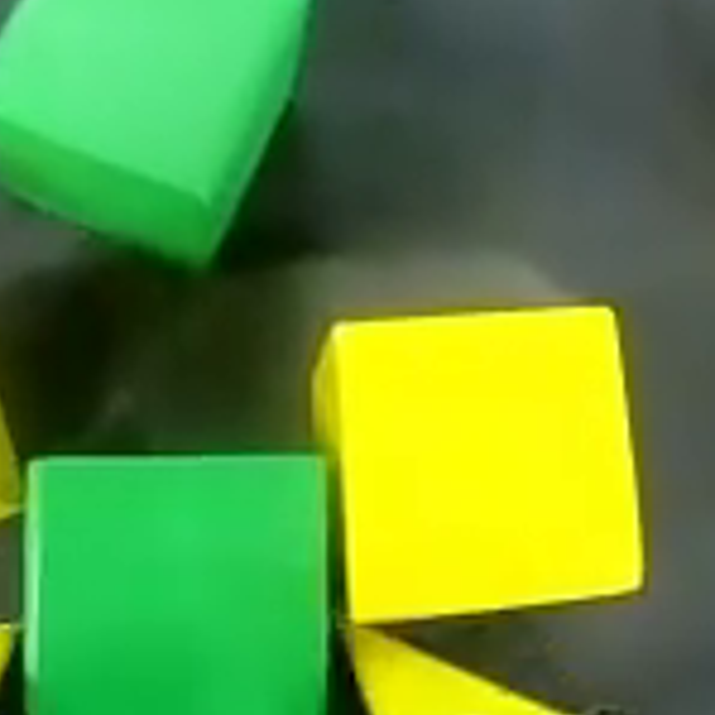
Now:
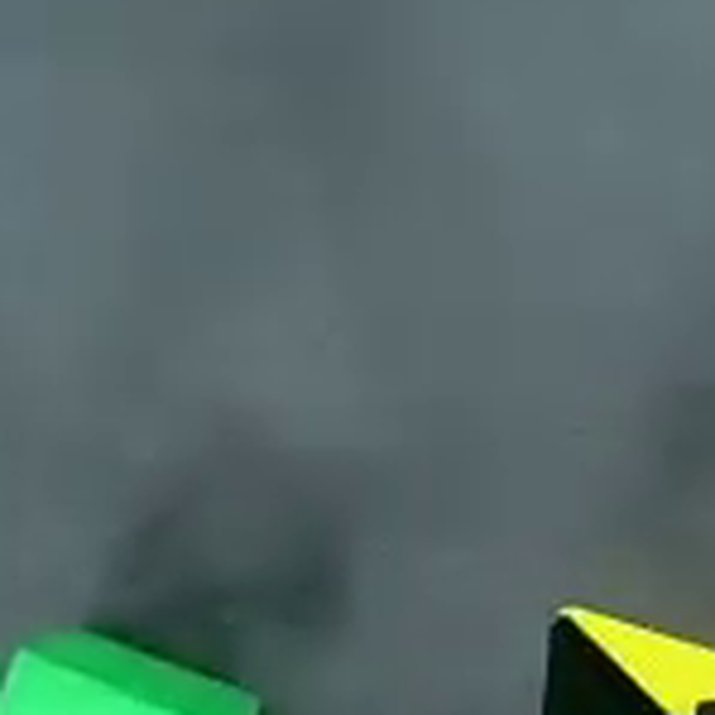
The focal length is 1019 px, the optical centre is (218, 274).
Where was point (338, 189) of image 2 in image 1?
out of view
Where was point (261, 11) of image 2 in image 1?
out of view
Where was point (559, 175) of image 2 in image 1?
out of view
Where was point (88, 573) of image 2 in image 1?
out of view
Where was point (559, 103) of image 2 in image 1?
out of view
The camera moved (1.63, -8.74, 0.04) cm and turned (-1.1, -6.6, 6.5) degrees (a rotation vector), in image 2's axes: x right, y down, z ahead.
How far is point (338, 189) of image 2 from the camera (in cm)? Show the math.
Match in image 1: out of view, so can't triangulate
Depth by eye ≈ 14.9 cm
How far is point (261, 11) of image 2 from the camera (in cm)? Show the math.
Match in image 1: out of view, so can't triangulate
Depth by eye ≈ 15.8 cm
